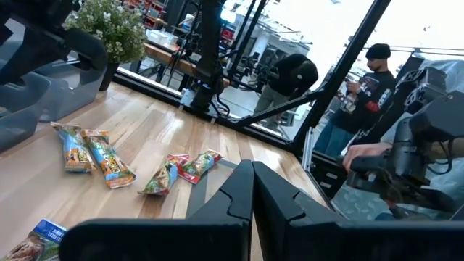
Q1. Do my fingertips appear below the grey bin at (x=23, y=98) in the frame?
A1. yes

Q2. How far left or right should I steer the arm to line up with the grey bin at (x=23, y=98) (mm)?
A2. left: 318 millimeters

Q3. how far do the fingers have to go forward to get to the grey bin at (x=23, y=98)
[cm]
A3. 23.7 centimeters

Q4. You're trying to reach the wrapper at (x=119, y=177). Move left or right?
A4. left

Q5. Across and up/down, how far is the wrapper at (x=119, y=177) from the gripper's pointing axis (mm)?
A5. left: 174 millimeters; down: 118 millimeters

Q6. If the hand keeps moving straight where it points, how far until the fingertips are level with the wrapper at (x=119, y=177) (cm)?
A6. 19.5 centimeters

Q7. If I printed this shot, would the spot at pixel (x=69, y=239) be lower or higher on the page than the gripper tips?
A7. lower

